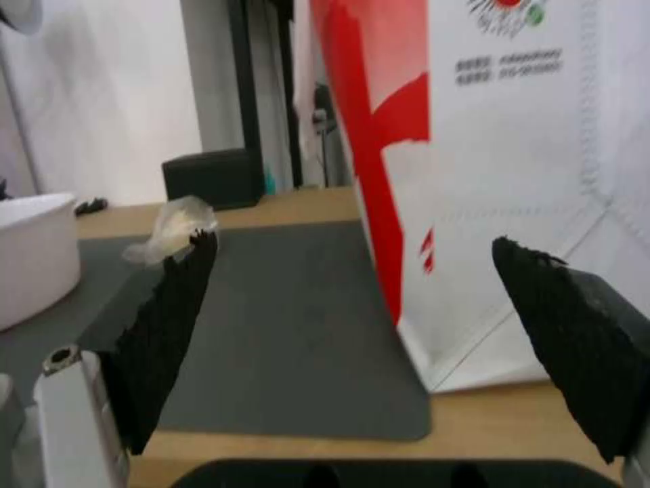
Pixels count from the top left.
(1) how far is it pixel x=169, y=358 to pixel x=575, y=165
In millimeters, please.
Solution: Estimated: 227 mm.
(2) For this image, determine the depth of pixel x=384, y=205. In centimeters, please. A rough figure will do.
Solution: Roughly 22 cm from the viewpoint.
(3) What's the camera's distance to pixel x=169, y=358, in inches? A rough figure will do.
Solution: 4 in, roughly.
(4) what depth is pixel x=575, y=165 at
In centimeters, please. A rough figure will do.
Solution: Somewhere near 20 cm.
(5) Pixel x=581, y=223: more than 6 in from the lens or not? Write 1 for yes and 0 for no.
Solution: 1
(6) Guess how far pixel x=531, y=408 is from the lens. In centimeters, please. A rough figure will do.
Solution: Maybe 21 cm.
